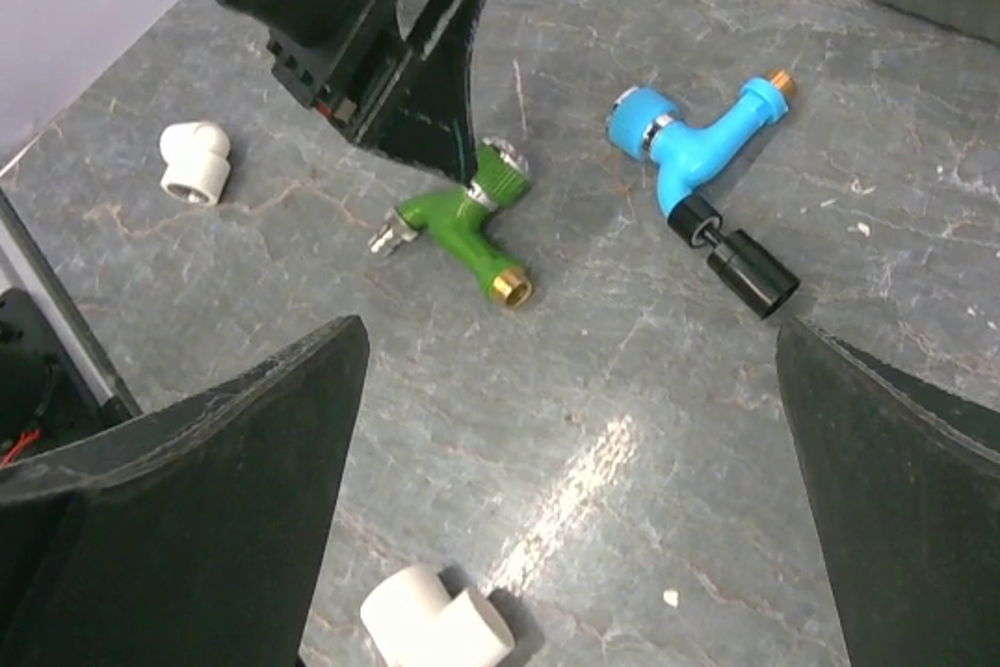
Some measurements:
After rotating the frame by 180°, which direction from the light blue faucet near (647, 130), left or right, would you look to find the green faucet near (458, 212)?
Answer: Right.
To nest the light blue faucet near (647, 130) onto the green faucet near (458, 212), which horizontal direction must the light blue faucet near (647, 130) move as the camera sees it: left or right?
Answer: Left.
